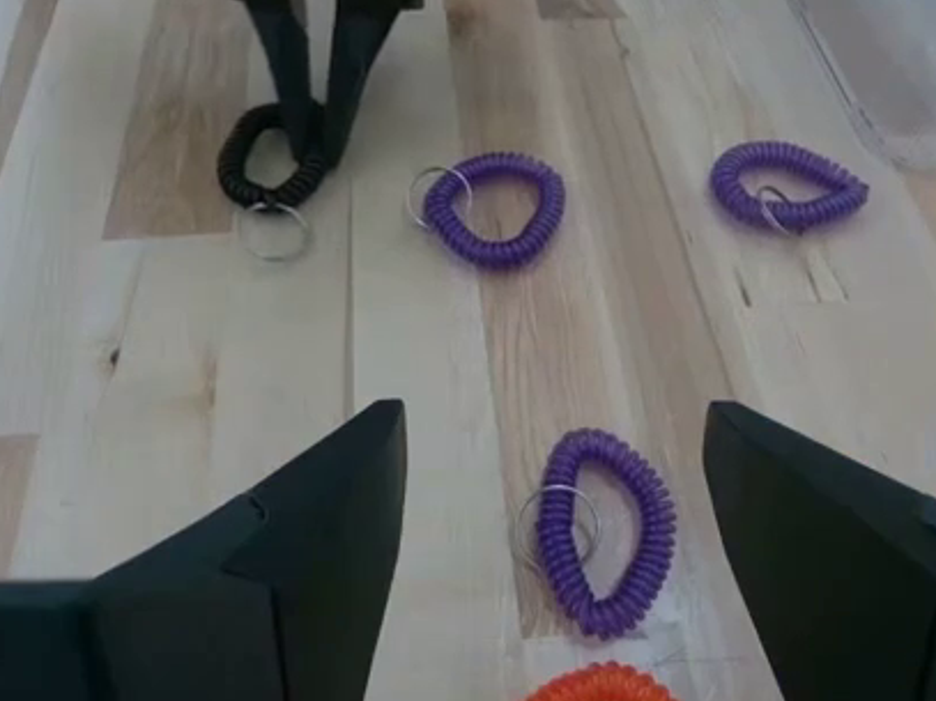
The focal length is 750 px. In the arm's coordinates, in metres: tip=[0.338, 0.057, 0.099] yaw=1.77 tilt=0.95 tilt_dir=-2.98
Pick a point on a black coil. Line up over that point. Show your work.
Black coil: pixel (261, 120)
Spot straight below the gripper: (505, 596)
Error right in the image ≈ -0.094 m
Error up in the image ≈ 0.173 m
Image right, in the arm's axes = (cos(yaw), sin(yaw)) = (cos(1.77), sin(1.77)) = (-0.198, 0.980)
Image up, in the arm's axes = (-sin(yaw), cos(yaw)) = (-0.980, -0.198)
Move = error right × image right + error up × image up = -0.094 × (-0.198, 0.980) + 0.173 × (-0.980, -0.198) = (-0.151, -0.126) m
New position = tip + move = (0.338, 0.057) + (-0.151, -0.126) = (0.187, -0.069) m
Distance to move = √((-0.151)² + (-0.126)²) = 0.197 m
Already lined up (within 0.02 m)? 0.197 ≥ 0.02, so no
